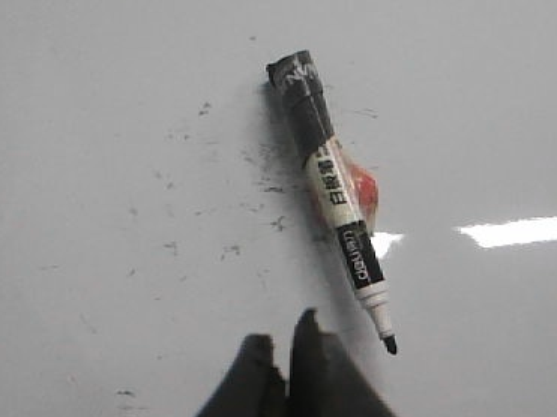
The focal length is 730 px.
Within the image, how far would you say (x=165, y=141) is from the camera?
1.141 feet

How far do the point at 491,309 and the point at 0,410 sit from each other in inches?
8.97

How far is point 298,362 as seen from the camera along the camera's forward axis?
11.8 centimetres

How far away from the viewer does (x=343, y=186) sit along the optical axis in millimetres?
318

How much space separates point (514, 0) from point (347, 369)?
0.29 meters

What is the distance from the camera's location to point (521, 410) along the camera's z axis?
33.1 cm

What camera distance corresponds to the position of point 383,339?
31.6 cm

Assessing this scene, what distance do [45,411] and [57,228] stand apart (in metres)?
0.08

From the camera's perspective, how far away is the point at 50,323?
339 millimetres

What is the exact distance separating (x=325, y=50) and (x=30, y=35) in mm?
140

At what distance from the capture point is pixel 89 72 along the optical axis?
0.35 metres

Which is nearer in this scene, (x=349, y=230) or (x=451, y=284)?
(x=349, y=230)

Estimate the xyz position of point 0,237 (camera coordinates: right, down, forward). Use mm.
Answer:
(-128, 14, 343)

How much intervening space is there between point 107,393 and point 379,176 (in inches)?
6.30

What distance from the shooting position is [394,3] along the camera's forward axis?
355 millimetres

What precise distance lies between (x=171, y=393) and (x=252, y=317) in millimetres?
50

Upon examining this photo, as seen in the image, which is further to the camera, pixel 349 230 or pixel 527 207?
pixel 527 207

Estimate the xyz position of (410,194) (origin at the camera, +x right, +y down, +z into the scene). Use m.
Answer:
(0.062, -0.007, 0.344)

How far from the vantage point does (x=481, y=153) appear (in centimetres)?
34.5

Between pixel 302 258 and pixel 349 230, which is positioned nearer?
pixel 349 230

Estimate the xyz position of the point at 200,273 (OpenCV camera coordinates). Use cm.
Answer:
(-3.6, 3.0, 34.1)
